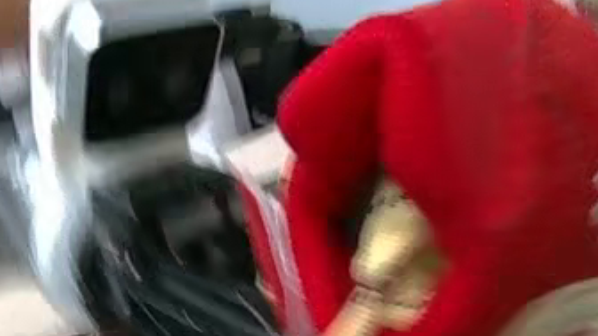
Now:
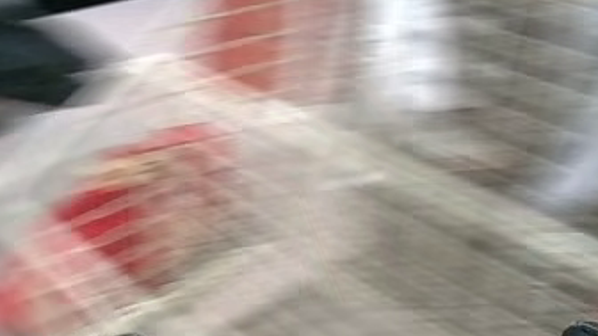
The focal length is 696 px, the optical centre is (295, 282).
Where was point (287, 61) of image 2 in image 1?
hidden
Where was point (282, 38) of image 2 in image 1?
hidden
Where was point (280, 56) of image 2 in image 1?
hidden
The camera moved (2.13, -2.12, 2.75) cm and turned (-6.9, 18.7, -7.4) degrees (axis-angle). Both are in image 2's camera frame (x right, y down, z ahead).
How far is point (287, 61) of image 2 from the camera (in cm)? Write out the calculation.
In image 1: hidden, so can't triangulate
Estimated depth ≈ 27.7 cm
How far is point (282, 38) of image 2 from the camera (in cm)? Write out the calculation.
In image 1: hidden, so can't triangulate
Estimated depth ≈ 26.9 cm
